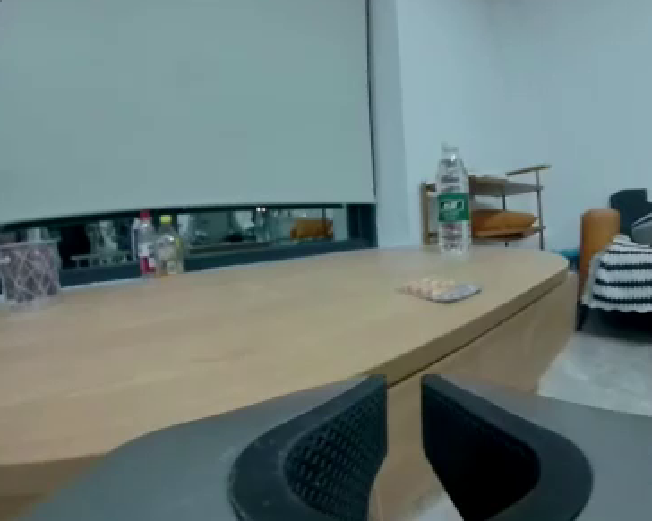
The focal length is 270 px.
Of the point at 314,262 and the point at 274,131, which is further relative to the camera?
the point at 274,131

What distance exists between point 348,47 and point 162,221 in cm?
114.3

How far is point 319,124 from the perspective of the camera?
112.7 centimetres

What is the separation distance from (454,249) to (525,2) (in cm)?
221.6

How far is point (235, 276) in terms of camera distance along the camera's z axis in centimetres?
48.3

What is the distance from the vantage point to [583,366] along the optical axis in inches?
24.12

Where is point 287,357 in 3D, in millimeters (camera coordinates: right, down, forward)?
(-24, 56, 160)

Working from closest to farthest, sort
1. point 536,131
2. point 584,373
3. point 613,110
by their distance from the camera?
point 584,373, point 613,110, point 536,131

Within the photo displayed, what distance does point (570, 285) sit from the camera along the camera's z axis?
0.915 ft

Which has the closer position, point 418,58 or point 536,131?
point 418,58

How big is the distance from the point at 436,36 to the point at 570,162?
43.61 inches

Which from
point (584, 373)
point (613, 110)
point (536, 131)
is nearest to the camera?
point (584, 373)

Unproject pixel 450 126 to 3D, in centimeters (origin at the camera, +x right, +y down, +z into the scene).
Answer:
(60.9, -69.6, 118.8)

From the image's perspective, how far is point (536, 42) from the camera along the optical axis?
1.130m

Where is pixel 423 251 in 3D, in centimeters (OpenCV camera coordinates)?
(21.9, -1.9, 58.6)

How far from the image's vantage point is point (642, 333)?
2.028 feet

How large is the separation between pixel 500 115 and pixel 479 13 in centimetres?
80.1

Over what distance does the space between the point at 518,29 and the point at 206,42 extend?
198.1cm

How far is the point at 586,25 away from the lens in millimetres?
810

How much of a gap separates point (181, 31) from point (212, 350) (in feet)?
4.082

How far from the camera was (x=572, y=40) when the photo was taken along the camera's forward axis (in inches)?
36.31

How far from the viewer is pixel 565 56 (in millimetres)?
999

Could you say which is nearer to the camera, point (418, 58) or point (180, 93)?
point (180, 93)
